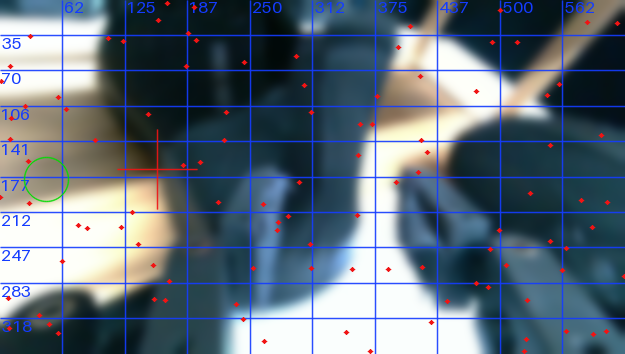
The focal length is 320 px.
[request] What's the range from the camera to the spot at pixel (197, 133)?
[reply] ~15.1 cm
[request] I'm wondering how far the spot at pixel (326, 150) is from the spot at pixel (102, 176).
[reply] ~13.8 cm
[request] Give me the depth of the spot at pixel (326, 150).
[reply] ~12.9 cm
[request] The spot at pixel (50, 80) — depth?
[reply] ~22.0 cm
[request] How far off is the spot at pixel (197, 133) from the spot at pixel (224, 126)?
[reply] ~1.3 cm
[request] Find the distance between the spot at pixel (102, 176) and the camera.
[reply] ~18.3 cm
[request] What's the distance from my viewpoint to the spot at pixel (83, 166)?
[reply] ~18.4 cm
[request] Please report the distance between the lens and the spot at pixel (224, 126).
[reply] ~15.0 cm
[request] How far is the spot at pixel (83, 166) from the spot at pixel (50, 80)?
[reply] ~8.6 cm
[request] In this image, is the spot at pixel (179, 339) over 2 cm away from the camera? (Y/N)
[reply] Y
